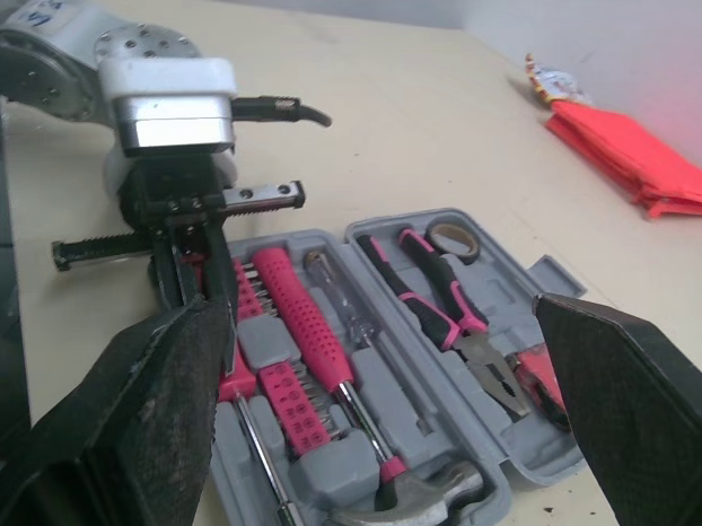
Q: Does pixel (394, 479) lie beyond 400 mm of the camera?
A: no
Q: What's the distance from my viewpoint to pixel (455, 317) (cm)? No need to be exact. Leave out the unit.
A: 28
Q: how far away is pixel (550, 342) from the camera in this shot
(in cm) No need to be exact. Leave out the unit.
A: 9
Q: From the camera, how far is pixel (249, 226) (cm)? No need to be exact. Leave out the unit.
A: 32
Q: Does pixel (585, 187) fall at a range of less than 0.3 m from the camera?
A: no
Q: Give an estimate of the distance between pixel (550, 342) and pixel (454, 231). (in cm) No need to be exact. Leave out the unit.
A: 27
